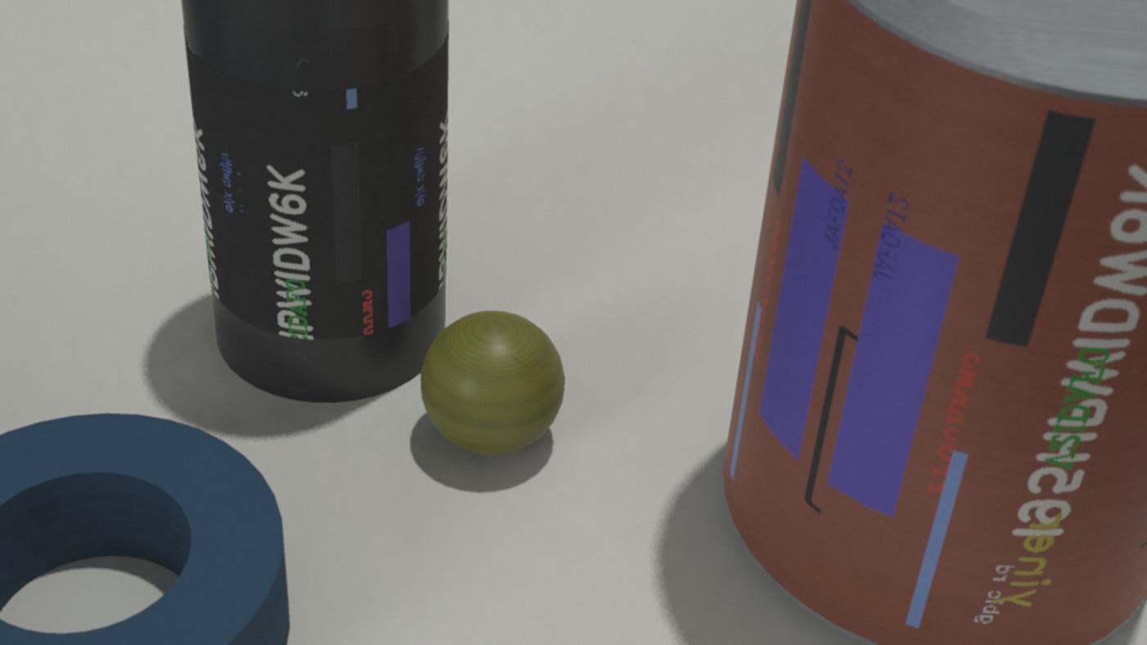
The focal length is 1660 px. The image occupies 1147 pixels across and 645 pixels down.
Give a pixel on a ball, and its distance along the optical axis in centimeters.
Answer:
[492, 382], 27.5 centimeters

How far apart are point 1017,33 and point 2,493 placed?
0.161 m

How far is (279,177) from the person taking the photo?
26.9 centimetres

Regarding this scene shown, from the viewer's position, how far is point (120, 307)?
1.042 ft

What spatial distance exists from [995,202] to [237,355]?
15.0 cm

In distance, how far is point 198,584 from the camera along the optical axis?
0.789 feet

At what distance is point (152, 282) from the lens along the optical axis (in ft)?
1.063

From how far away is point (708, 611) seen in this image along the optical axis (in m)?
0.267

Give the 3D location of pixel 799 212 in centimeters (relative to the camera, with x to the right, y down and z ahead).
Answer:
(3.1, -1.5, 23.1)

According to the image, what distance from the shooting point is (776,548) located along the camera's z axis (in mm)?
263

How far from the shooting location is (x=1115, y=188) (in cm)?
19.9

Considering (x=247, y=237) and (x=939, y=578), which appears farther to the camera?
(x=247, y=237)

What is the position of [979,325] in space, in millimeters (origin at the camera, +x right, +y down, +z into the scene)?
(53, 0, 216)

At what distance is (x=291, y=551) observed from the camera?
0.272m

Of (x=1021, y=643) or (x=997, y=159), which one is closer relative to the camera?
(x=997, y=159)

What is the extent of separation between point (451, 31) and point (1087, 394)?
22.5 cm

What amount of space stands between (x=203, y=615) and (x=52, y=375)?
3.31 inches

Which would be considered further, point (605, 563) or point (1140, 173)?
point (605, 563)
